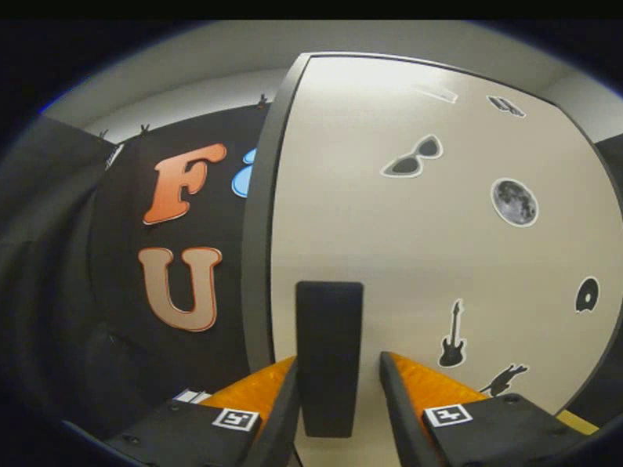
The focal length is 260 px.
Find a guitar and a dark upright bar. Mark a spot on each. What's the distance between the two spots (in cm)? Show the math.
Guitar: pixel (451, 335), depth ≈ 14.2 cm
Dark upright bar: pixel (329, 358), depth ≈ 11.0 cm
Difference in the image plane ≈ 7.3 cm
Depth difference = 14.2 - 11.0 = 3.2 cm
Total distance = sqrt(difference in the image plane^2 + depth difference^2) = sqrt(7.3^2 + 3.2^2) = 8.0 cm
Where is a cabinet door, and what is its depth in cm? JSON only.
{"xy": [445, 244], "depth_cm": 13.5}
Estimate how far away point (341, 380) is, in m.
0.111
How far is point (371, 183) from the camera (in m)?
0.132
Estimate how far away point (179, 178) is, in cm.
69.2
